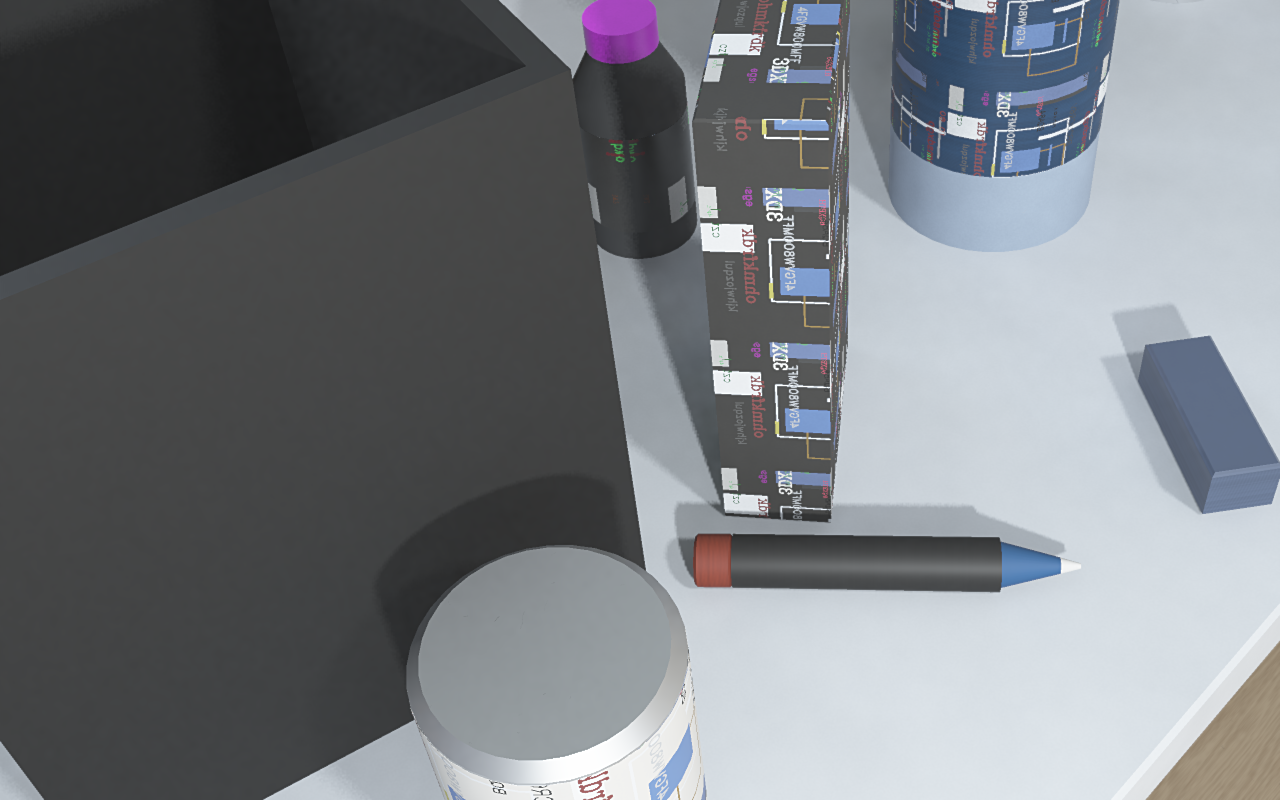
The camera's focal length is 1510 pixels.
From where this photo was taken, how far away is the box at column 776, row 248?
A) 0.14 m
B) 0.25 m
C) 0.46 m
C)
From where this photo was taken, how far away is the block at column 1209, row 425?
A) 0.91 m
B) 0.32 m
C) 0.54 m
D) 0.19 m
C)
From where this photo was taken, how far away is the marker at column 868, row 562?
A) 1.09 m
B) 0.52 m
B)
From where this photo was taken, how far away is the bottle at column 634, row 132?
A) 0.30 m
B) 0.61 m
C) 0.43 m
B)
